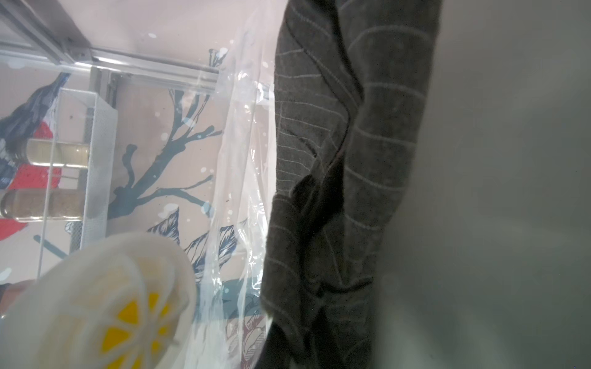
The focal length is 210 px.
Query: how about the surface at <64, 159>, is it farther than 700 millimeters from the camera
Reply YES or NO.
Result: NO
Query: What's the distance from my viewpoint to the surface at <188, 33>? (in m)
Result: 0.406 meters
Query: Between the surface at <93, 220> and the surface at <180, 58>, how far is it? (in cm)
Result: 35.4 centimeters
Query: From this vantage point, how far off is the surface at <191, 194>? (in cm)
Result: 49.5 centimeters
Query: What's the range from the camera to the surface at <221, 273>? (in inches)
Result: 19.7 inches
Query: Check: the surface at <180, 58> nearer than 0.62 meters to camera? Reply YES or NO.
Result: YES
